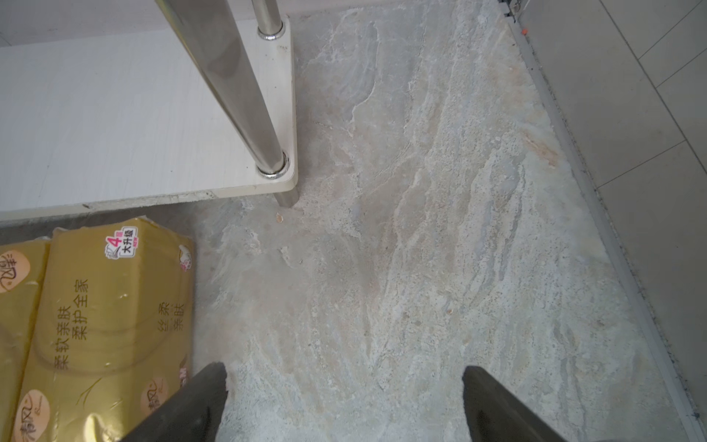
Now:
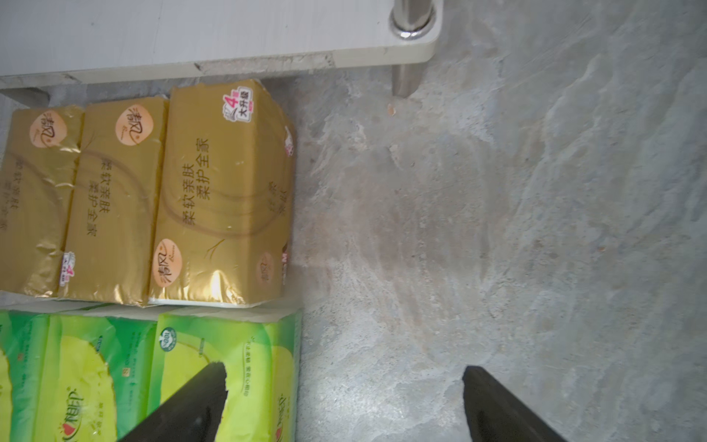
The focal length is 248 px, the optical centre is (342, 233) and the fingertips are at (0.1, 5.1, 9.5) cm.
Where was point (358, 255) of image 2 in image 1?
[260, 353]
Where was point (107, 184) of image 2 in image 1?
out of view
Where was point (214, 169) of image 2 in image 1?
[93, 307]
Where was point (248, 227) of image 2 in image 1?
[130, 359]
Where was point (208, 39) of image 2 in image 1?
[98, 183]
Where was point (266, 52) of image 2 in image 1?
[152, 192]
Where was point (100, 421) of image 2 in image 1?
out of view
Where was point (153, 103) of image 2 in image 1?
[32, 246]
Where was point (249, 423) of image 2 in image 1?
out of view
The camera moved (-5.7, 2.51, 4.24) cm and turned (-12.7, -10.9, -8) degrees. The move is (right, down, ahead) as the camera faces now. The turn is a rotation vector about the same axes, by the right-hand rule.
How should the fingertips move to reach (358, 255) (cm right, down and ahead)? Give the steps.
In image 1: (260, 353)
Lens distortion: small
Without the rotation = (260, 353) rotated by (12.7, 10.9, 8) degrees = (303, 279)
Parallax in x = 303 − 358 = -55 px
Pixels from centre = 303 − 342 = -39 px
Depth = (focal length × move right − pixels from centre × move ahead) / parallax = (248 × (-5.7) − (-39) × 4.24) / (-55) = (-1413.6 − (-165.36)) / (-55) = -1248.24 / (-55) = 22.7 cm
Right of the camera = (x − centre x) × depth / focal length = (358 − 342) × 22.7 / 248 = 1.5 cm
Down from the camera = (y − centre y) × depth / focal length = (255 − 233) × 22.7 / 248 = 2.0 cm
From the fingertips = (right, down, depth) − fingertips = (1.5, 2.0, 22.7) − (0.1, 5.1, 9.5) = (1.4, -3.1, 13.2) cm
Between the fingers? no
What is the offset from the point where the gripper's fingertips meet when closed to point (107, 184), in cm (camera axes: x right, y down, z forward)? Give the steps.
In image 1: out of view, so can't triangulate
Depth by eye ≈ 19.8 cm
Right of the camera ≈ -18.8 cm
Down from the camera ≈ -3.7 cm
From the fingertips = (right, down, depth) − fingertips = (-18.8, -3.7, 19.8) − (0.1, 5.1, 9.5) = (-18.9, -8.8, 10.3) cm
Between the fingers? no
